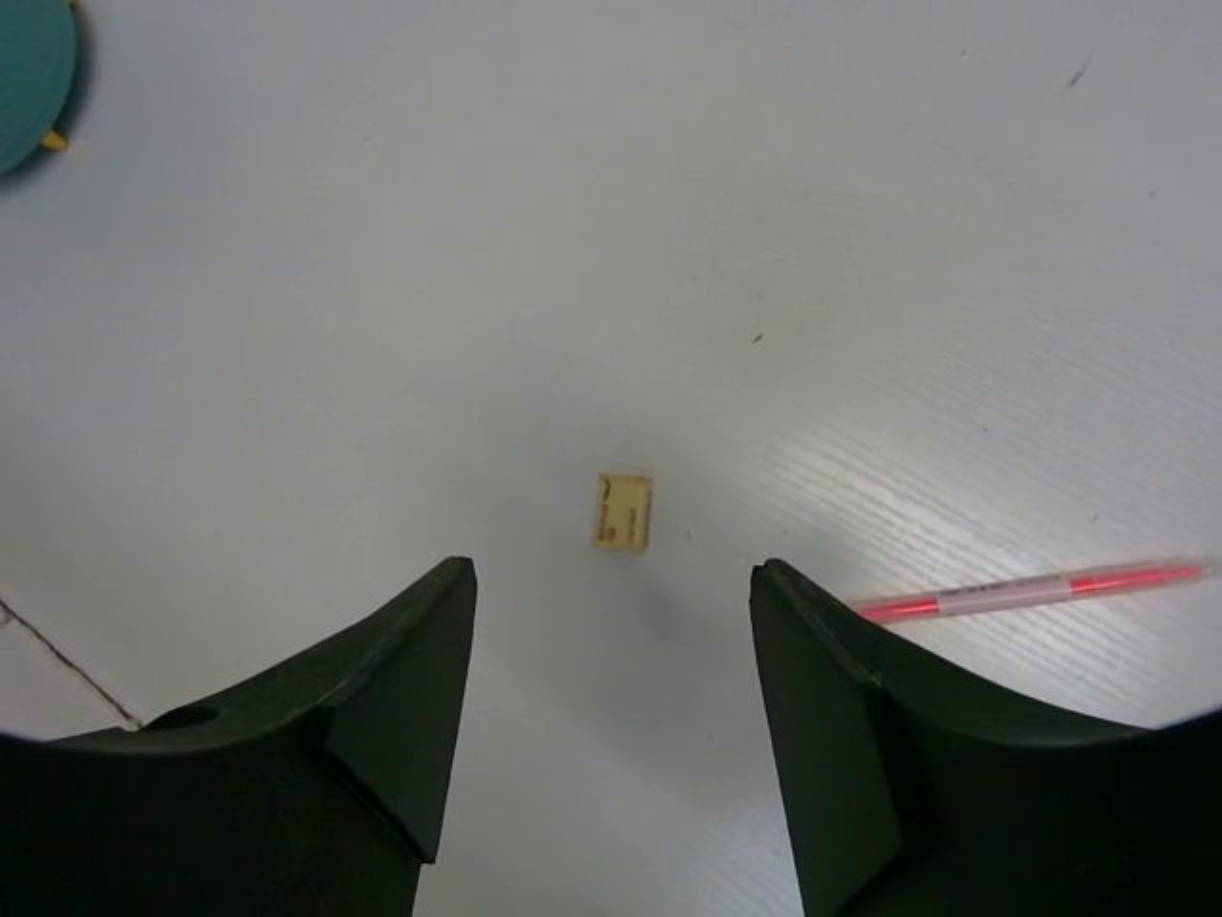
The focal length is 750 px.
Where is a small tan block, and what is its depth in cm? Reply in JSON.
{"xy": [623, 511], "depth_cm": 32.2}
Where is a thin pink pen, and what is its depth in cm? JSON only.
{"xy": [1032, 589], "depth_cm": 28.7}
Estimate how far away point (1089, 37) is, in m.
0.304
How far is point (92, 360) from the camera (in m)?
0.422
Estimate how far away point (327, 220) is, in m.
0.390
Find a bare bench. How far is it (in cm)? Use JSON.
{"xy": [384, 230], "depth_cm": 38.0}
